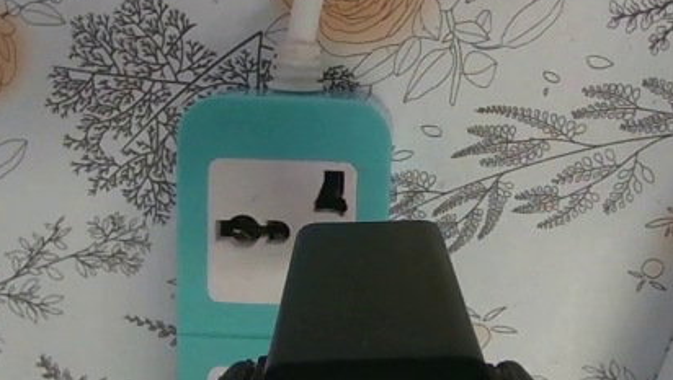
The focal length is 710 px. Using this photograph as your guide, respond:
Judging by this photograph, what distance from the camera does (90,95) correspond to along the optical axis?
19.1 centimetres

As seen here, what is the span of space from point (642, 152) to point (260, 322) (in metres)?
0.108

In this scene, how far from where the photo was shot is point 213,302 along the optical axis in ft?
0.550

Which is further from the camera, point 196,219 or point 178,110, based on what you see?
point 178,110

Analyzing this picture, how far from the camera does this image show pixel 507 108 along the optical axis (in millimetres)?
185

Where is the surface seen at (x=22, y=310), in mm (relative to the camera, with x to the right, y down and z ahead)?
(-88, 33, 203)

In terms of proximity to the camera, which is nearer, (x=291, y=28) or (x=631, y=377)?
(x=291, y=28)

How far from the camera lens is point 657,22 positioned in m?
0.179

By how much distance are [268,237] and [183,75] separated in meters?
0.054

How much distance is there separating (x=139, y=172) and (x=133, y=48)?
0.033m

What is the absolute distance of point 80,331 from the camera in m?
0.203

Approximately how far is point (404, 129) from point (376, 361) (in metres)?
0.115

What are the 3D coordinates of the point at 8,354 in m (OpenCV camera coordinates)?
(-0.092, 0.046, 0.206)

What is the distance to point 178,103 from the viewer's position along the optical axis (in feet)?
0.623

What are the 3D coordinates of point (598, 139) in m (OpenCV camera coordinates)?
(0.070, -0.014, 0.185)

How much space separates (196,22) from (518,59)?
0.085m

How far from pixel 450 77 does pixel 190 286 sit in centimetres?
8.4

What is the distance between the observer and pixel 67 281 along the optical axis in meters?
0.201

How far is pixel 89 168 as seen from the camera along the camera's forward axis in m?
0.195

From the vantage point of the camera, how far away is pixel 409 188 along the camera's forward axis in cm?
19.0
